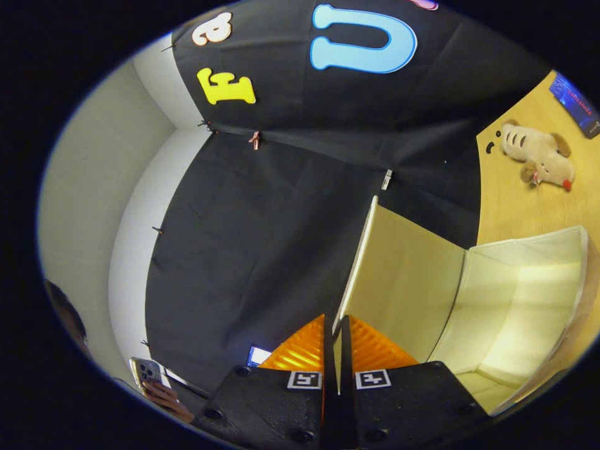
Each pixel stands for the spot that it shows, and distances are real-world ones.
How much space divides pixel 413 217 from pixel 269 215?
663 millimetres

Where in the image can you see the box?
[534, 299]

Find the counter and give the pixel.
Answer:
[534, 206]

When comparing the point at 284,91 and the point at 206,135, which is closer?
the point at 284,91

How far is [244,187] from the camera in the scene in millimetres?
1032

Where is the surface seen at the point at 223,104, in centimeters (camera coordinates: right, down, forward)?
(-47.8, -77.5, 91.7)

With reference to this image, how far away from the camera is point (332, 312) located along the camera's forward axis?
30.21 inches

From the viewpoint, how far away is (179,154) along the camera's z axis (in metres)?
1.301

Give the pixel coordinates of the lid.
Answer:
(408, 275)

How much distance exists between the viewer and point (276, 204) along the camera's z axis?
0.965 metres

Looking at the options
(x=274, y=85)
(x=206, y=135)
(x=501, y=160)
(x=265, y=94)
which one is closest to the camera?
(x=501, y=160)

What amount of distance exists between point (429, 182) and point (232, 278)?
104.9cm

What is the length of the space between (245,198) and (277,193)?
0.170m

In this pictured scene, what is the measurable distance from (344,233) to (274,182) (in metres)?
0.454

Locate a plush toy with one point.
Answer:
(538,154)

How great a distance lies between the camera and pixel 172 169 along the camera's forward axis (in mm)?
1273

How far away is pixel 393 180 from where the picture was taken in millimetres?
889

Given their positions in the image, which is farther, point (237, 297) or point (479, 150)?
point (237, 297)

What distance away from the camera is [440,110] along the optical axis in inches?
19.67

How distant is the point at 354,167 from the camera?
0.947m

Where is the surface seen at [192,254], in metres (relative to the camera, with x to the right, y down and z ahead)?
(-0.577, 0.164, 0.970)
